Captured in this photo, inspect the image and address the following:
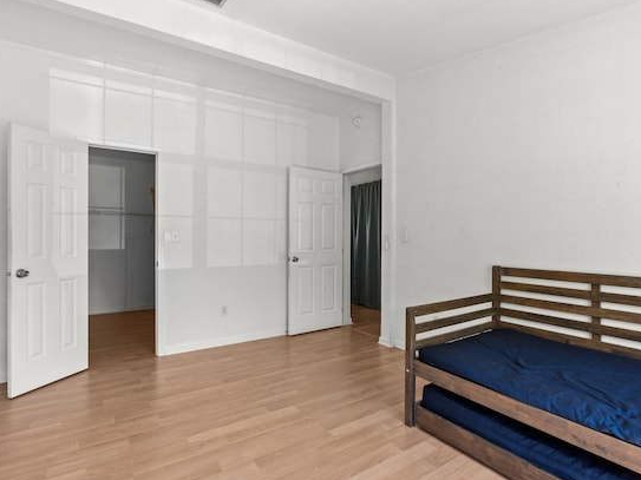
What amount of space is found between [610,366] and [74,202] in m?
4.11

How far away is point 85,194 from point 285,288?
2.30 meters

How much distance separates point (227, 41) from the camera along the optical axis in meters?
2.83

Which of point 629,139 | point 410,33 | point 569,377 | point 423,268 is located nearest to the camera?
point 569,377

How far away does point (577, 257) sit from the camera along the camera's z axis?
2.66 metres

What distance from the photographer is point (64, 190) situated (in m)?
3.18

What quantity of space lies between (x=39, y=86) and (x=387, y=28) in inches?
117

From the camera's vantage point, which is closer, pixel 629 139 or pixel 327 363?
pixel 629 139

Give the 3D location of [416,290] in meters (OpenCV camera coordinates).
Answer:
(0.98, 0.51, 3.77)

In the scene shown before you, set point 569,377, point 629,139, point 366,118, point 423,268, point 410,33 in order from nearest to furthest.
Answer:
point 569,377 < point 629,139 < point 410,33 < point 423,268 < point 366,118

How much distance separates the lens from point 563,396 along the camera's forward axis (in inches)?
67.3

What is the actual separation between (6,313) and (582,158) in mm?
4625

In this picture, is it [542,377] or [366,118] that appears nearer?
[542,377]

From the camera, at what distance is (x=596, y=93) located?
101 inches

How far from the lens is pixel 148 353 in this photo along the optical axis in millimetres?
3820

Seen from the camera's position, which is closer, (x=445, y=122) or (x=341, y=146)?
(x=445, y=122)

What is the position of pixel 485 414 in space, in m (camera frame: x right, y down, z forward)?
(0.91, 0.96, 2.04)

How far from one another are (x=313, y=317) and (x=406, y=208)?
182 centimetres

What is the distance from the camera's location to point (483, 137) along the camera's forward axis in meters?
3.21

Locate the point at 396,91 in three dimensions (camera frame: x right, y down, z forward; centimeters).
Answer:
(81, -160, 395)

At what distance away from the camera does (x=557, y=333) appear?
2697 mm

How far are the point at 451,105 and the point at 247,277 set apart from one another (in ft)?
9.17

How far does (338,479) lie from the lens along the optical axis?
6.08ft
